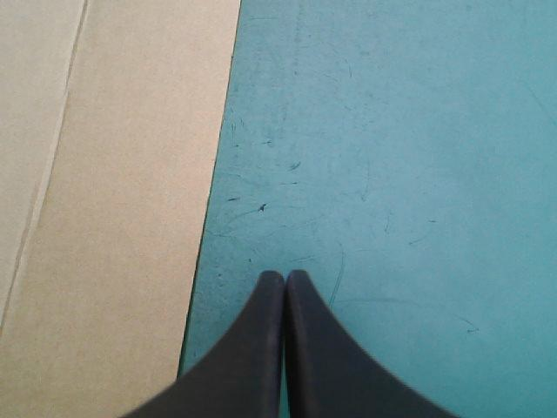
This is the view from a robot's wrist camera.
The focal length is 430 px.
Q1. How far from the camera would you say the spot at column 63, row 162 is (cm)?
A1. ~26.4 centimeters

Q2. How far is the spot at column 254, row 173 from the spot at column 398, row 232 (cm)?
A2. ~9.3 centimeters

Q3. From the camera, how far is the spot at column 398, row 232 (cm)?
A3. ~25.7 centimeters

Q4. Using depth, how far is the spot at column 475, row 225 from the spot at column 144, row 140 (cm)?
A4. ~20.7 centimeters

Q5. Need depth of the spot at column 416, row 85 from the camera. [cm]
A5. ~27.6 centimeters

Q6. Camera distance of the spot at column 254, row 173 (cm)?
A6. ~26.5 centimeters

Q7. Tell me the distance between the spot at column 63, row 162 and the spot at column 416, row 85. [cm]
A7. ~22.5 centimeters

